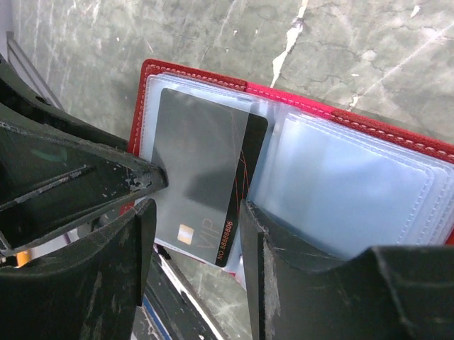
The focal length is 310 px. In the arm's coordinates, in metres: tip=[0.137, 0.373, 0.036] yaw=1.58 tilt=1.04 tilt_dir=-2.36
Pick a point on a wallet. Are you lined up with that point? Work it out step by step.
Wallet: at (363, 183)
Going straight down, the gripper lands at: (212, 202)
Error right in the picture: about 0.068 m
Error up in the picture: about 0.022 m
Picture right, in the arm's axes = (cos(yaw), sin(yaw)) = (cos(1.58), sin(1.58)) = (-0.009, 1.000)
Picture up, in the arm's axes = (-sin(yaw), cos(yaw)) = (-1.000, -0.009)
Move = error right * picture right + error up * picture up = 0.068 * (-0.009, 1.000) + 0.022 * (-1.000, -0.009) = (-0.023, 0.068) m
Goal = tip + move = (0.137, 0.373) + (-0.023, 0.068) = (0.114, 0.441) m
Length of the move = sqrt((-0.023)^2 + 0.068^2) = 0.072 m
Lined up (within 0.02 m)? 0.072 >= 0.02, so no
